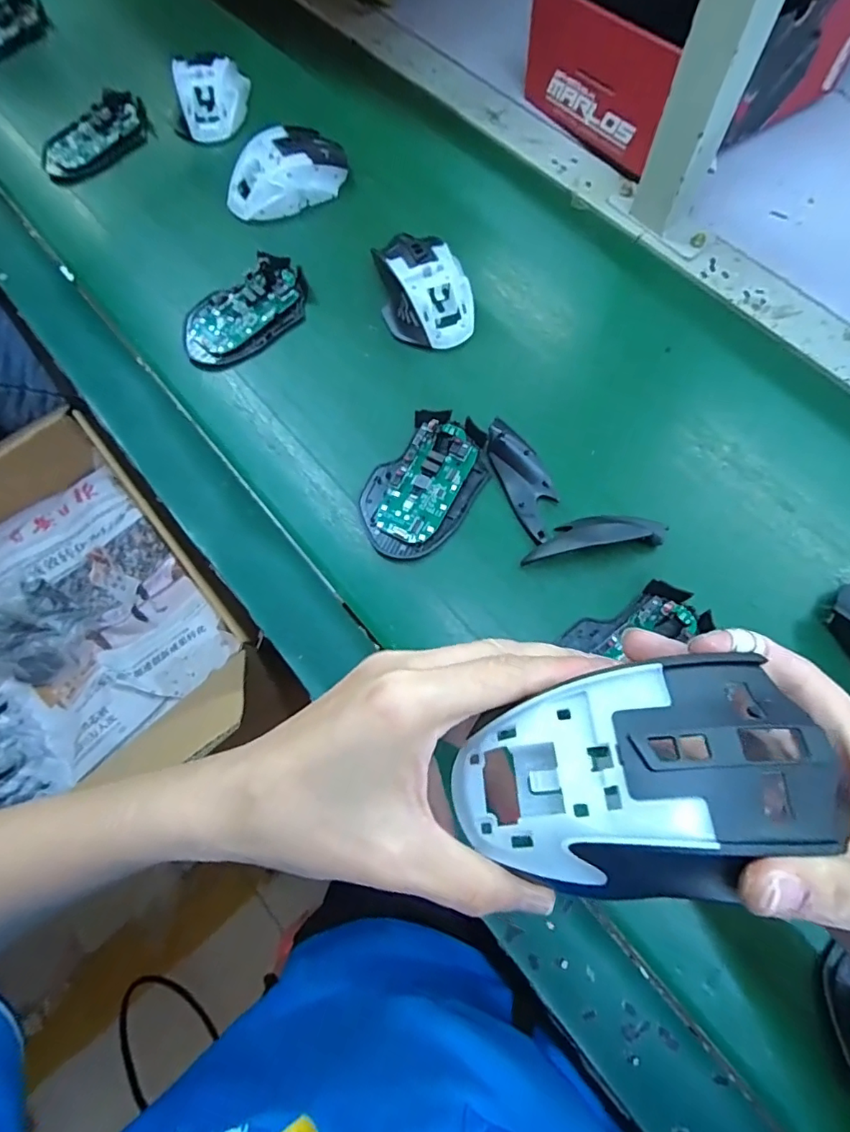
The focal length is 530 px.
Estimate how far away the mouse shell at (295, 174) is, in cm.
47.7
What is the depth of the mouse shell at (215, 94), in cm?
51.4
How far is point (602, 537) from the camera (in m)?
0.351
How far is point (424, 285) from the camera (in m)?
0.411
